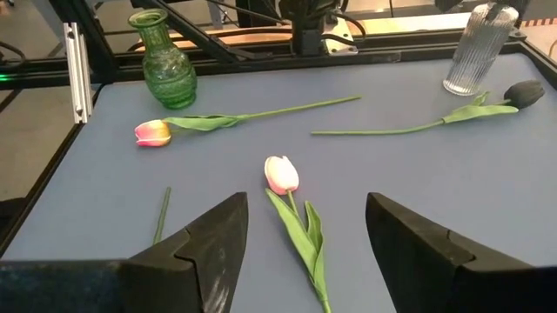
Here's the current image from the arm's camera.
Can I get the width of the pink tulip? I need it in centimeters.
3.5 cm
